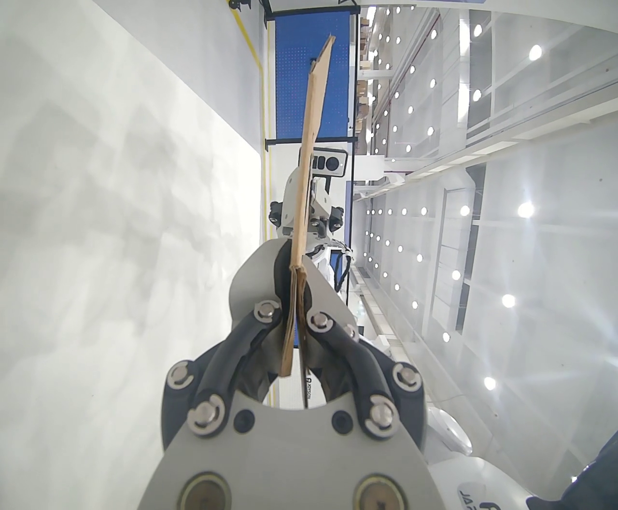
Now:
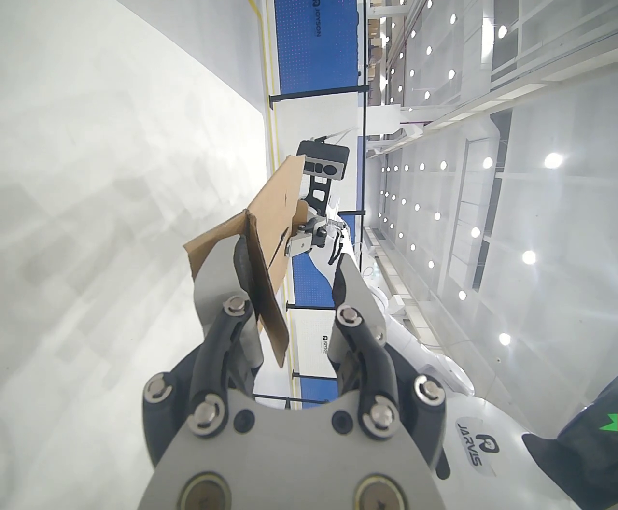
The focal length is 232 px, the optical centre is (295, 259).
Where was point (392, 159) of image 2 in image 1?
[376, 203]
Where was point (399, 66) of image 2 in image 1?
[383, 122]
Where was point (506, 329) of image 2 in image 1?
[491, 373]
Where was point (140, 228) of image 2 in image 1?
[120, 264]
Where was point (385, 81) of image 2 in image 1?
[371, 134]
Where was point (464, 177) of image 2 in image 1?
[444, 222]
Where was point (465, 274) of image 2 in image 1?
[448, 315]
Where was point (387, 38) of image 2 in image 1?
[373, 98]
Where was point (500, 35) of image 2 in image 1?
[475, 99]
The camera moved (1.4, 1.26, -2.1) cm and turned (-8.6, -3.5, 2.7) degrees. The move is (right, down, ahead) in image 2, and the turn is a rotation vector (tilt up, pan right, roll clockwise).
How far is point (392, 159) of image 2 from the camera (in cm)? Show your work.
Match in image 1: (376, 203)
Lens distortion: small
With the camera's turn undone = (376, 203) rotated by (8.6, 3.5, -2.7) degrees = (393, 158)
Parallax in x = 393 − 392 = 1 px, too small to triangulate
Estimated depth ≈ 668.1 cm
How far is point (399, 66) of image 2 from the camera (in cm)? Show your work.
Match in image 1: (383, 122)
Lens distortion: too large to triangulate
Estimated depth ≈ 550.9 cm
